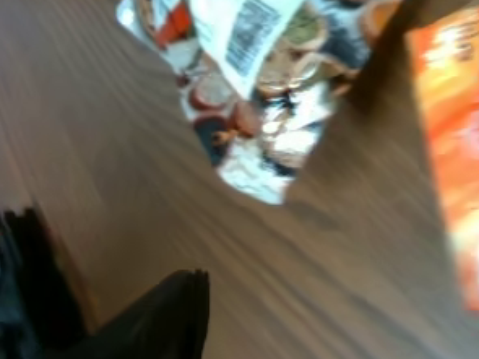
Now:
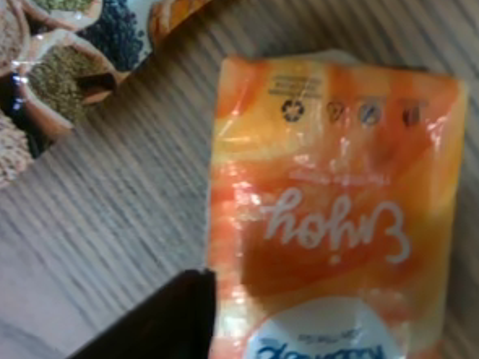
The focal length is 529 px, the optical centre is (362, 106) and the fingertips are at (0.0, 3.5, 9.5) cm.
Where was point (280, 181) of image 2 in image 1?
[466, 107]
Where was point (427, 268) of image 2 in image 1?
out of view
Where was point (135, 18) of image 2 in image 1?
[348, 31]
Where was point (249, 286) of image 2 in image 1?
[468, 203]
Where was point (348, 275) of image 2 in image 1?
out of view
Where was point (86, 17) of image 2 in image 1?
[319, 40]
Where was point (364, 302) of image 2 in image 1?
out of view
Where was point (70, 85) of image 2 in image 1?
[323, 86]
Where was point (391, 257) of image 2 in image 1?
out of view
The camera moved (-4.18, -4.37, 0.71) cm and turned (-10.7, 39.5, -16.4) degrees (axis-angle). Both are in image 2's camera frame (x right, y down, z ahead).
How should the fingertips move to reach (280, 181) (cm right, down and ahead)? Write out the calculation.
Same point in image 1: (466, 107)
Lens distortion: small
With the camera's turn undone = (466, 107) rotated by (10.7, -39.5, 16.4) degrees = (91, -27)
Disparity in y = -27 - 181 = -208 px
Pixels from centre = -27 - 106 = -133 px
Depth = (focal length × move down - pixels from centre × move ahead) / disparity = (529 × (-4.37) - (-133) × 0.71) / (-208) = (-2311.73 - (-94.43)) / (-208) = -2217.3 / (-208) = 10.7 cm
Right of the camera = (x - centre x) × depth / focal length = (280 - 362) × 10.7 / 529 = -1.7 cm
Down from the camera = (y - centre y) × depth / focal length = (181 - 106) × 10.7 / 529 = 1.5 cm
From the fingertips = (right, down, depth) - fingertips = (-1.7, 1.5, 10.7) - (0.0, 3.5, 9.5) = (-1.7, -2.0, 1.2) cm
Would the fingertips close on that exact spot? no
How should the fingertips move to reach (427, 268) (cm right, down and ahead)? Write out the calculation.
Same point in image 1: out of view, so can't triangulate
Depth ≈ 10.9 cm
Right of the camera = (x - centre x) × depth / focal length = (427 - 362) × 10.9 / 529 = 1.3 cm
Down from the camera = (y - centre y) × depth / focal length = (268 - 106) × 10.9 / 529 = 3.3 cm
From the fingertips = (right, down, depth) - fingertips = (1.3, 3.3, 10.9) - (0.0, 3.5, 9.5) = (1.3, -0.2, 1.4) cm
Would the fingertips close on that exact spot? maybe
